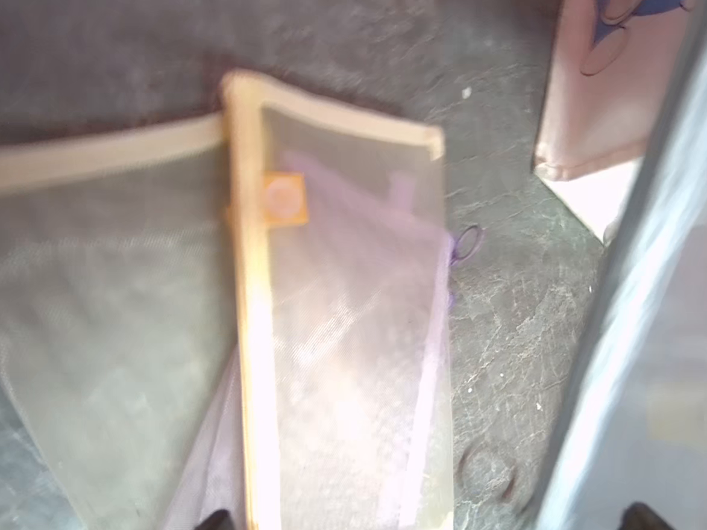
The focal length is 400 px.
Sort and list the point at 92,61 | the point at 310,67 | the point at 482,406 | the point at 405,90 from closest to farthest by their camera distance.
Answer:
the point at 92,61 → the point at 310,67 → the point at 405,90 → the point at 482,406

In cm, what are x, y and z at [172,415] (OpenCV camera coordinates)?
(-7.3, 5.9, 18.2)

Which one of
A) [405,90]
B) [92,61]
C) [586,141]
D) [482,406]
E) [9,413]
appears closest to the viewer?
[9,413]

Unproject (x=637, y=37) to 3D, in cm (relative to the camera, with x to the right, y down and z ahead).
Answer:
(22.3, -16.7, 29.3)

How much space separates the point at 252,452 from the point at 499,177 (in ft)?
0.810

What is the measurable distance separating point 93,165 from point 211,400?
97 mm

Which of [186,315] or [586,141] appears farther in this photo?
[586,141]

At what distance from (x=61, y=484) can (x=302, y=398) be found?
0.092 metres

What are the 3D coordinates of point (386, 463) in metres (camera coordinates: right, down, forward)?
(0.020, 0.111, 0.235)

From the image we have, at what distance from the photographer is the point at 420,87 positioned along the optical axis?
27.0cm

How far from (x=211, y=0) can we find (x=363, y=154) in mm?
89

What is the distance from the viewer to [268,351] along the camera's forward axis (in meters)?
0.201

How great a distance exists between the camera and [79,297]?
170 mm

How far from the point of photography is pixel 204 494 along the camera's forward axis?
0.185 meters

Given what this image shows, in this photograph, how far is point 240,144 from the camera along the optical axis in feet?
0.610

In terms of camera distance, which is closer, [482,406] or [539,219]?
[482,406]

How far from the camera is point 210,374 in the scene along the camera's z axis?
0.190m

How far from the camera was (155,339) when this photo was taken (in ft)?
0.595

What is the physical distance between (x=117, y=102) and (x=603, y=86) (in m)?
0.334

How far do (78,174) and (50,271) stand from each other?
35 mm

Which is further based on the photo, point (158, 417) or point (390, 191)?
point (390, 191)

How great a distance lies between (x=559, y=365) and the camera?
346 millimetres

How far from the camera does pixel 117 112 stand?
181 millimetres
